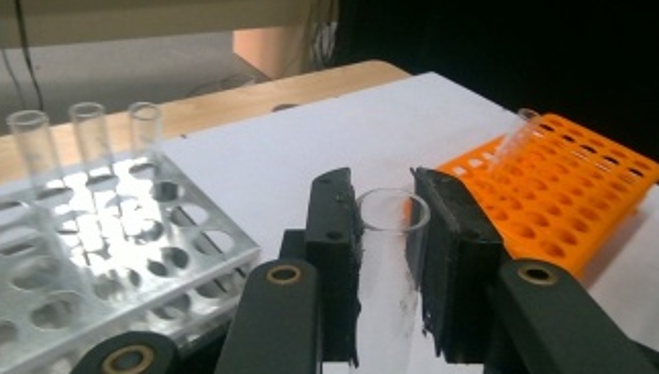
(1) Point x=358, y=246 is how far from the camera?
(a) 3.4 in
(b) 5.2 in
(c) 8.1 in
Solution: a
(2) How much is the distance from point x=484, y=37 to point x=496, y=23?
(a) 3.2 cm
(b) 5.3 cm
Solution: b
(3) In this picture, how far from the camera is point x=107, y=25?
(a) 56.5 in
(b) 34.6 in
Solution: a
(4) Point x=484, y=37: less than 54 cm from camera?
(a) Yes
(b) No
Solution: b
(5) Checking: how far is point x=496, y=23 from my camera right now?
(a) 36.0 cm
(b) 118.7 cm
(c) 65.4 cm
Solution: b
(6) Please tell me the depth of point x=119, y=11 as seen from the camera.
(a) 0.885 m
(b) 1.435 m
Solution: b
